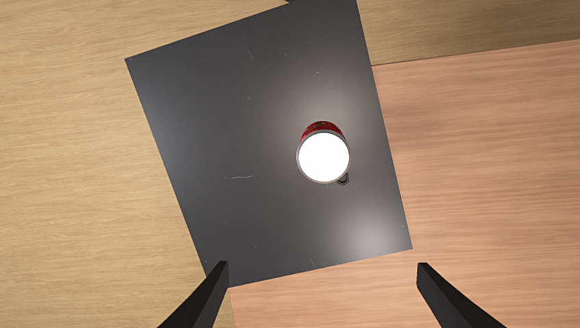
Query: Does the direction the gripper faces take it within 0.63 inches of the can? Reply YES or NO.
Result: NO.
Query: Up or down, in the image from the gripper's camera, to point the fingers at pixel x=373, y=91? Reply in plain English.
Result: To line up on pixel x=373, y=91, the camera view shows the gripper should go up.
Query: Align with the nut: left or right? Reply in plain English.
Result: With respect to the fingers, the nut is located on the right.
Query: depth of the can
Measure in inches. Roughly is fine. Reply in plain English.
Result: The camera's distance to the can comes out to 15 inches.
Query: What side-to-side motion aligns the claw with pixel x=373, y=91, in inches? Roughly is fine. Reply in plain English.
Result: The left/right displacement of pixel x=373, y=91 relative to the tool tip is 4 inches to the right.
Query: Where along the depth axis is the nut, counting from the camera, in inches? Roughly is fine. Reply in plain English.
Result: The z-distance from the camera to the nut is 20 inches.
